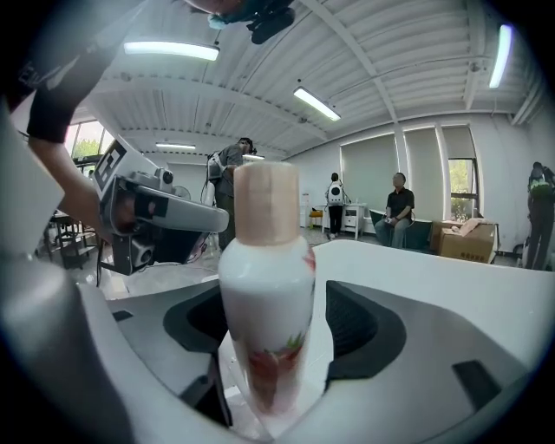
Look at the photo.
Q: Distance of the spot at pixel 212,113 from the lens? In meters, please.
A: around 2.52 metres
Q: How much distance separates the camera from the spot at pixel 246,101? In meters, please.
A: around 2.10 metres
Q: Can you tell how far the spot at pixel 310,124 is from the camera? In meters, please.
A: around 3.14 metres
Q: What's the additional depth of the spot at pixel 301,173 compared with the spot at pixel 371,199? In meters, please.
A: around 1.72 metres
